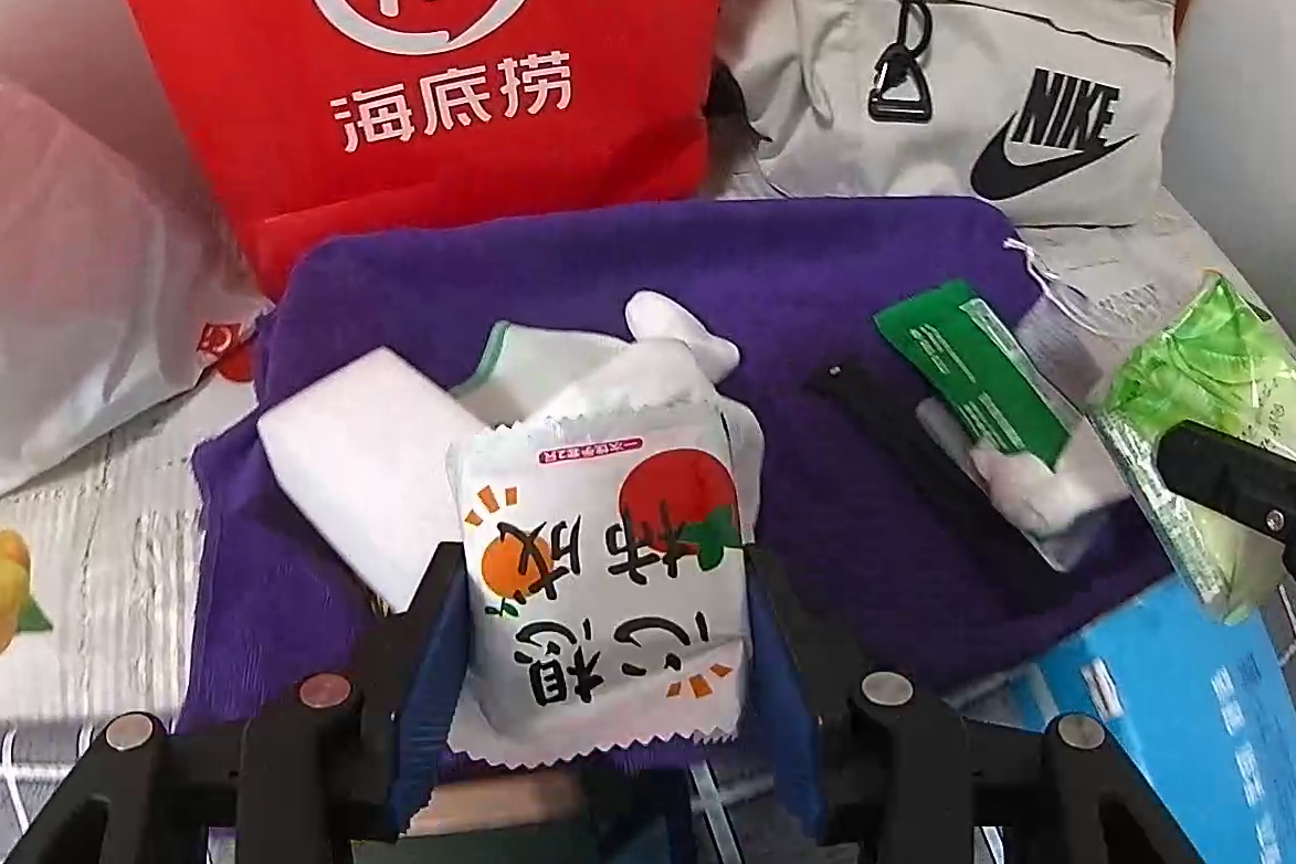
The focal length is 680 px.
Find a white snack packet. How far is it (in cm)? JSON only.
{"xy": [604, 525], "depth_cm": 10.9}
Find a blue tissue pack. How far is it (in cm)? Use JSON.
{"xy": [1151, 694], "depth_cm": 13.5}
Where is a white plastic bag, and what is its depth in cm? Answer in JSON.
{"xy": [46, 311], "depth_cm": 19.2}
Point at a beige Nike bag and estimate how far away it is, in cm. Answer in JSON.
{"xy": [899, 45], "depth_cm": 26.8}
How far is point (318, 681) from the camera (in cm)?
7.5
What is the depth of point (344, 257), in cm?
27.3
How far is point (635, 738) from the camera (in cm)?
9.8
